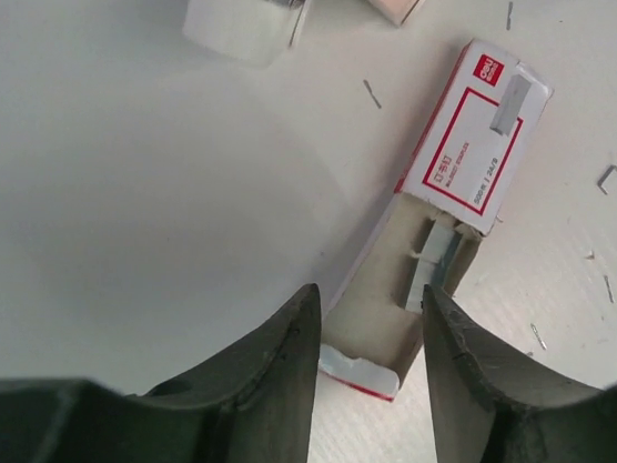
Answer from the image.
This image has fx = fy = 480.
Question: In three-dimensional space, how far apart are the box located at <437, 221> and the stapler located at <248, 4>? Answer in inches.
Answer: ~4.1 inches

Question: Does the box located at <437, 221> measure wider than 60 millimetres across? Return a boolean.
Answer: false

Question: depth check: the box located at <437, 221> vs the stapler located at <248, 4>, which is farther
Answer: the box

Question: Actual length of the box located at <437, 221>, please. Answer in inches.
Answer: ~5.5 inches

